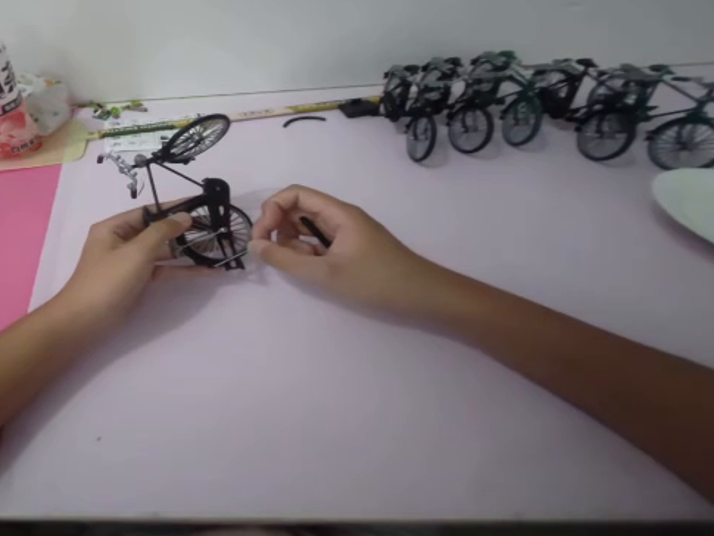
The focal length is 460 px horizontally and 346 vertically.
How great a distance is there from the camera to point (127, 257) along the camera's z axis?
11.51 inches

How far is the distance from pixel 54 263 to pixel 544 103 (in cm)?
60.4

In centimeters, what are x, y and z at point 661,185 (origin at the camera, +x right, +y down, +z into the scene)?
(23.6, -10.1, 53.4)

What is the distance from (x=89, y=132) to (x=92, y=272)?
0.366 metres

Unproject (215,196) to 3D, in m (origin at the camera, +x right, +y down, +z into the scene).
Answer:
(-0.100, -0.071, 0.359)

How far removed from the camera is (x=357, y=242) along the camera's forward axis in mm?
351

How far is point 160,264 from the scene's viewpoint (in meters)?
0.351

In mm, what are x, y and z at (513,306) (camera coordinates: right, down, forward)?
(84, 27, 361)

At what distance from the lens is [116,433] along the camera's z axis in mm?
297

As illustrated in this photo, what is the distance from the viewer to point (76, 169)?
45.5 centimetres

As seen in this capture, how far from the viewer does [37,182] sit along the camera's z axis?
433 mm

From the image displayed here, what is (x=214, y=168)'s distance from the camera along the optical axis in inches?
20.17

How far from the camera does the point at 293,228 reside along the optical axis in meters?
0.396

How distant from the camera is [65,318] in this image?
0.878ft
